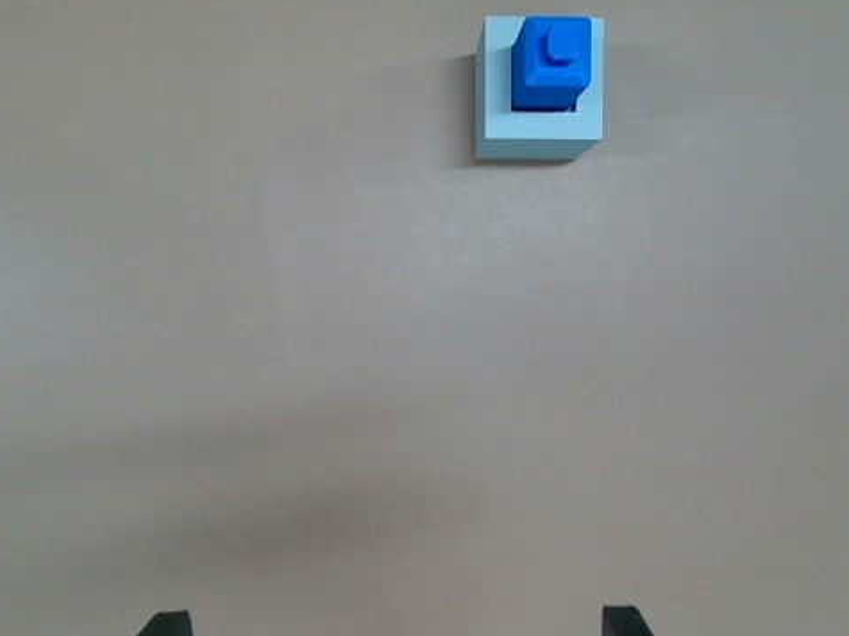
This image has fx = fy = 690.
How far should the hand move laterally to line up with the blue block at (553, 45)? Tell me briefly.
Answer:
I'd say 79 millimeters to the right.
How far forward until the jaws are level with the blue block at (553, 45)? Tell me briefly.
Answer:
Approximately 342 millimeters.
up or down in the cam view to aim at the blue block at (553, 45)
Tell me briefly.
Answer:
That's a move up.
